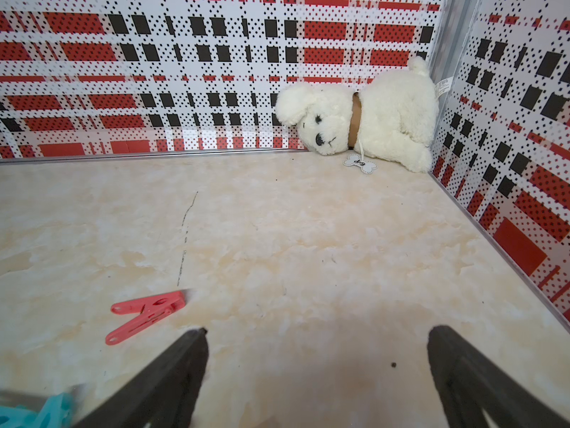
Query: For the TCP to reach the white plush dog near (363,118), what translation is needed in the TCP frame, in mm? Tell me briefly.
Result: I'd say 77 mm to the right, 39 mm up and 362 mm forward.
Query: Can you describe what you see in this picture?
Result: A white stuffed dog lies in the corner of a marbled beige surface enclosed by patterned red, black and white panels, with a red clothespin and part of a turquoise object on the left and two dark gripper fingers at the bottom.
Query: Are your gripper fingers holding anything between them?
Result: No, nothing
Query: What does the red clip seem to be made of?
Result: Plastic
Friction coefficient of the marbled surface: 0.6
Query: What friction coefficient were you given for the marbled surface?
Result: The marbled surface's friction coefficient is 0.6.
